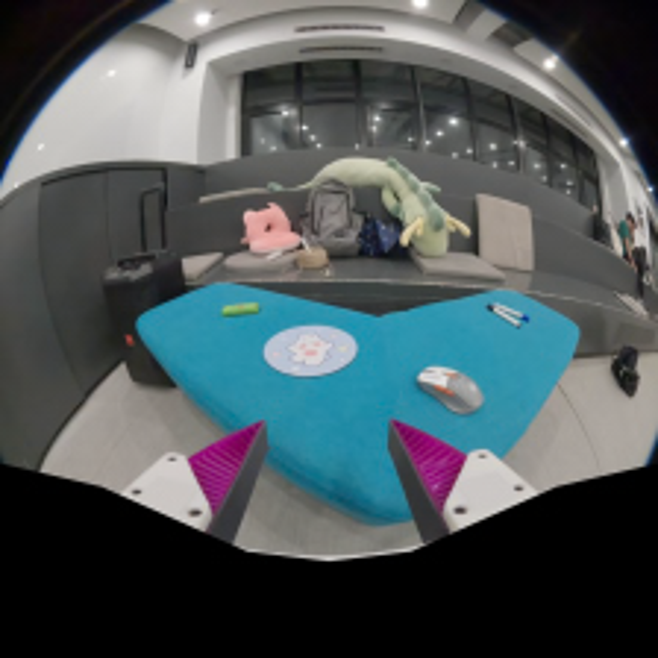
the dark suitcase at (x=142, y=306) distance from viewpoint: 776 mm
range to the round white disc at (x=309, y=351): 545 mm
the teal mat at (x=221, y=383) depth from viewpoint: 446 mm
